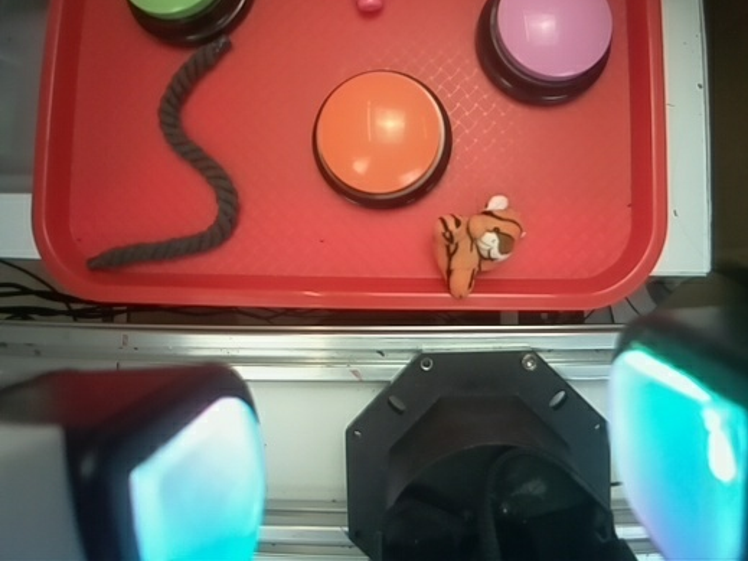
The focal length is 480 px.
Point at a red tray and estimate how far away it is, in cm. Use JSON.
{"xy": [577, 230], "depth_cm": 31.2}
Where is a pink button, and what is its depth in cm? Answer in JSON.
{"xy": [546, 31], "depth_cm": 28.5}
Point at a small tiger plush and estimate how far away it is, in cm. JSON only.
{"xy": [476, 244], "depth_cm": 28.6}
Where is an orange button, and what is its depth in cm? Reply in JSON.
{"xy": [381, 134], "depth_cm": 28.6}
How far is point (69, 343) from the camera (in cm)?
31.3
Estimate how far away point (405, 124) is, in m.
0.29
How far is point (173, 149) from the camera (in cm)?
31.2
